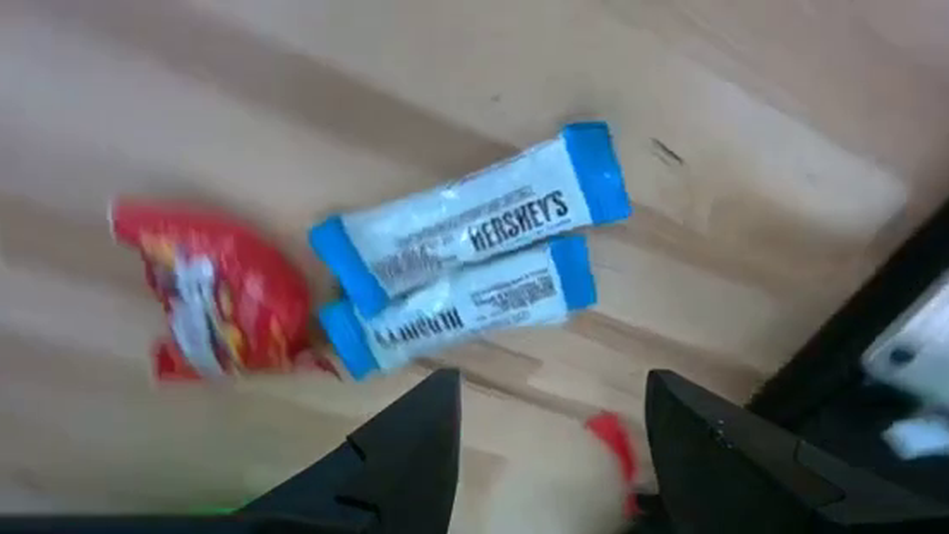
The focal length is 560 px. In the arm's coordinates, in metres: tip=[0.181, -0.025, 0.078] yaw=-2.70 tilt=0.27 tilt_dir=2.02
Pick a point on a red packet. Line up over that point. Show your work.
Red packet: pixel (218, 309)
Spot straight below the gripper: (550, 223)
Offset right in the picture ≈ -0.097 m
Offset up in the picture ≈ -0.017 m
Picture right, in the arm's axes = (cos(yaw), sin(yaw)) = (cos(-2.70), sin(-2.70)) = (-0.904, -0.427)
Picture up, in the arm's axes = (-sin(yaw), cos(yaw)) = (0.427, -0.904)
Move = offset right × picture right + offset up × picture up = -0.097 × (-0.904, -0.427) + (-0.017) × (0.427, -0.904) = (0.080, 0.057) m
New position = tip + move = (0.181, -0.025) + (0.080, 0.057) = (0.261, 0.032) m
Length of the move = √(0.080² + 0.057²) = 0.098 m
Lined up before the move (within 0.02 m)? 0.098 ≥ 0.02, so no
